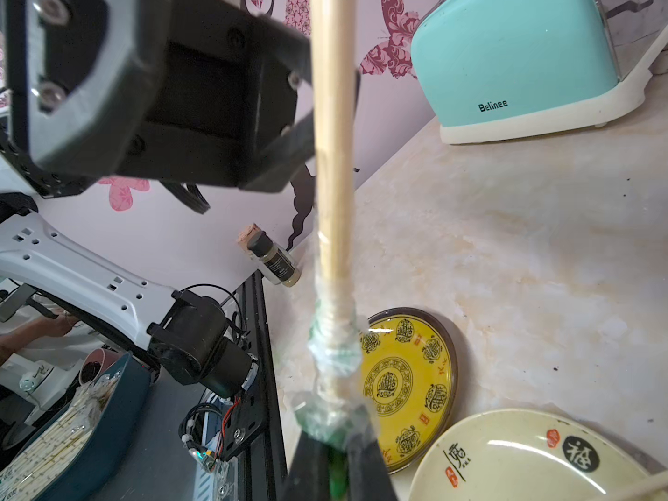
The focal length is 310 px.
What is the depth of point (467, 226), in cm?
39.4
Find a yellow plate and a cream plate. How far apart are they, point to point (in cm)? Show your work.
Yellow plate: at (410, 365), depth ≈ 30.6 cm
Cream plate: at (513, 464), depth ≈ 20.5 cm
Gap across the image ≈ 5.0 cm
Depth gap = 30.6 - 20.5 = 10.1 cm
Straight-line distance = √(gap across the image² + depth gap²) = √(5.0² + 10.1²) = 11.3 cm
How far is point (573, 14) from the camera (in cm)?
30.1
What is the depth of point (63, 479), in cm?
48.5
